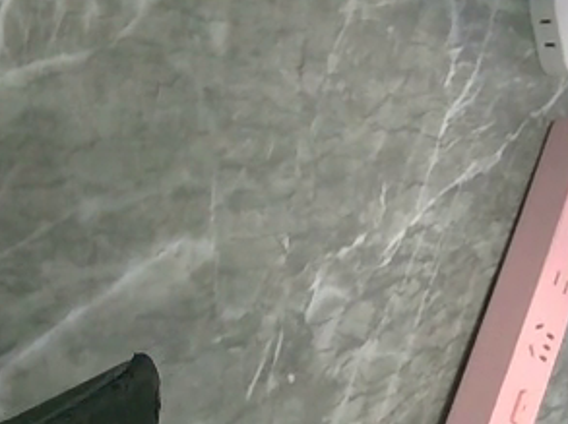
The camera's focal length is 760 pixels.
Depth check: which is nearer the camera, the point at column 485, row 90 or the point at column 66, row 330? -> The point at column 66, row 330 is in front.
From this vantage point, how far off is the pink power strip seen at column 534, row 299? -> Close to 375 millimetres.
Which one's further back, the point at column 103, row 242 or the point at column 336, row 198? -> The point at column 336, row 198 is deeper.
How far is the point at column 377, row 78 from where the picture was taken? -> It's about 327 millimetres away.
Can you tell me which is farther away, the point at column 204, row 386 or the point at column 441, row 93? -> The more distant is the point at column 441, row 93.
